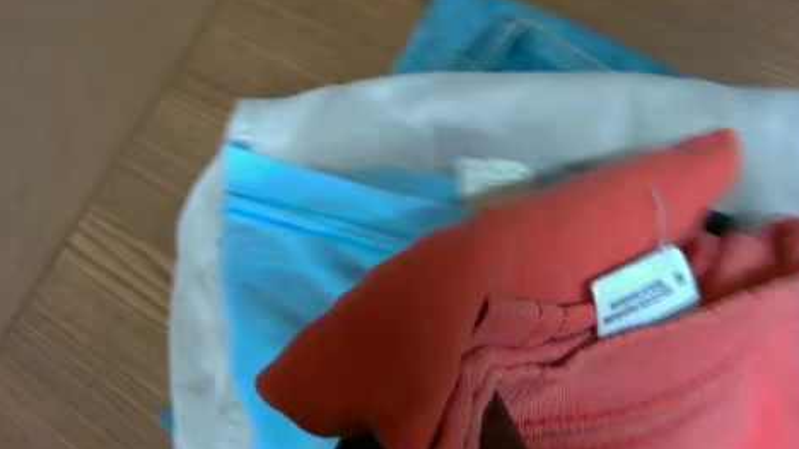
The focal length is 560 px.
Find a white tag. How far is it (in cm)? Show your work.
Position in the image: (485, 174)
Opposite edges: (458, 177), (533, 177)
Size in pixels = 533 - 458 = 75 px
Physical size ~ 3.2 cm
Depth = focal length * physical size / size in pixels = 560 * 3.2 / 75 = 23.9 cm
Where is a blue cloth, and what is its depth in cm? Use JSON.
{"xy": [318, 224], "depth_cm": 23.4}
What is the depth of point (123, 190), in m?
0.351
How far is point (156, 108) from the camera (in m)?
0.360
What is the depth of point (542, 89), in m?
0.247
